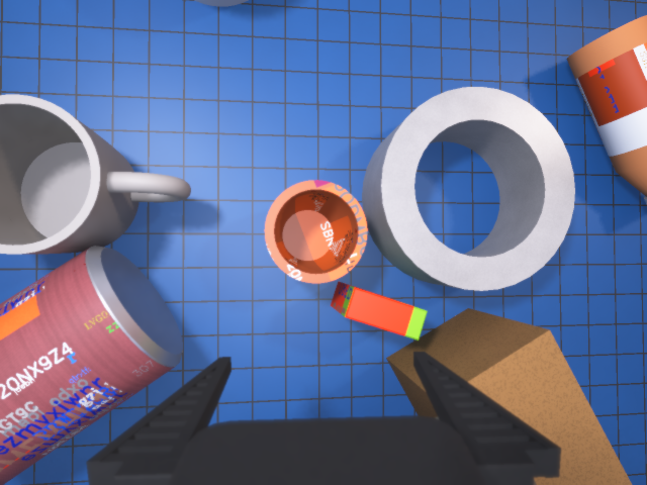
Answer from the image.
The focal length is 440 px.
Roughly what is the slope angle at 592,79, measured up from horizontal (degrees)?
82°
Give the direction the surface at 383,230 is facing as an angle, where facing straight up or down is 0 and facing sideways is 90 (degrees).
90°
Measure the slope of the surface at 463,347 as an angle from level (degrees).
90°
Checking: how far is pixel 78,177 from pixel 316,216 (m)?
0.142 meters
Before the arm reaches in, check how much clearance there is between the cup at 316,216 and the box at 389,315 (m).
0.008 meters
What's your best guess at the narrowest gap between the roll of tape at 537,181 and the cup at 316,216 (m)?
0.012 meters
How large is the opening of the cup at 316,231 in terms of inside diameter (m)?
0.044 meters
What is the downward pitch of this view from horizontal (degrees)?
82°
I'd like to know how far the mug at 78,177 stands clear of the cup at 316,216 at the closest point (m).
0.042 meters
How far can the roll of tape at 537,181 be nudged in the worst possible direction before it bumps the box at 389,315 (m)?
0.018 meters
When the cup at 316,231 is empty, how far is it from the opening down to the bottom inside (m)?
0.047 meters
